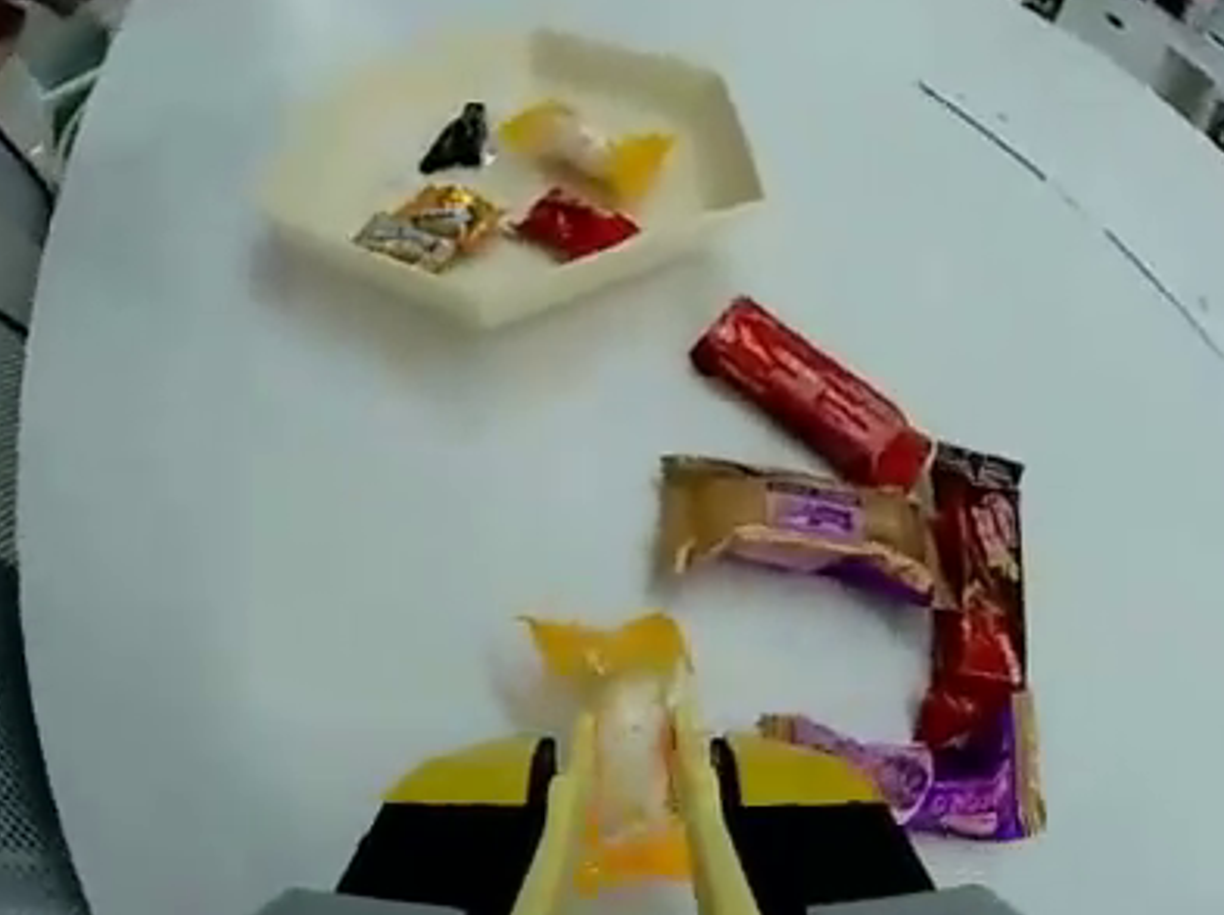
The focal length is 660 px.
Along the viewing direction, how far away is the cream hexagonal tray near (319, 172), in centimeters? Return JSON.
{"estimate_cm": 24.4}
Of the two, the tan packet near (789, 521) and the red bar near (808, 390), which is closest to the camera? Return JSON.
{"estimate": "tan packet"}
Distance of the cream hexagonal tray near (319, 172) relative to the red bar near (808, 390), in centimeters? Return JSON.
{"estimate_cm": 22.2}
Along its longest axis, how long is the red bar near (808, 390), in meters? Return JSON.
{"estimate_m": 0.083}
